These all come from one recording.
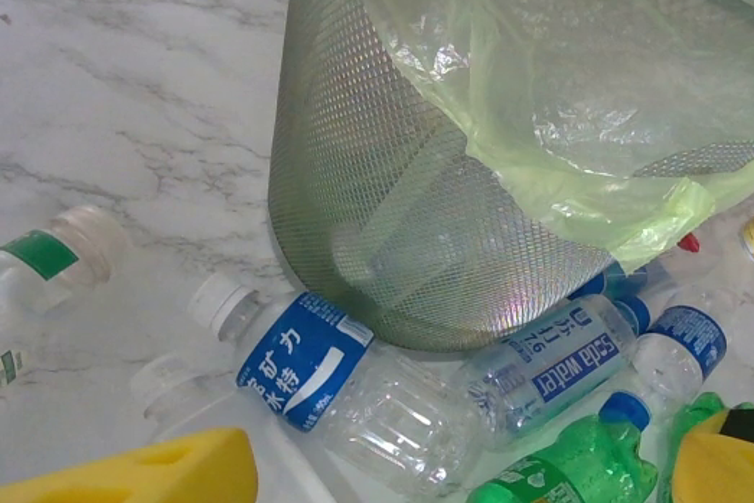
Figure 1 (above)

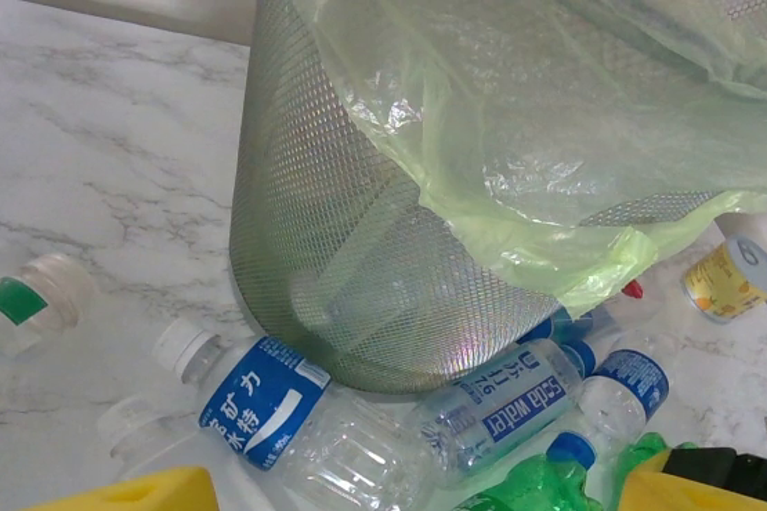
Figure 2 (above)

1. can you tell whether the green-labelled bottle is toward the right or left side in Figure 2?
left
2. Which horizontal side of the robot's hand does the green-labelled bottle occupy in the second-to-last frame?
left
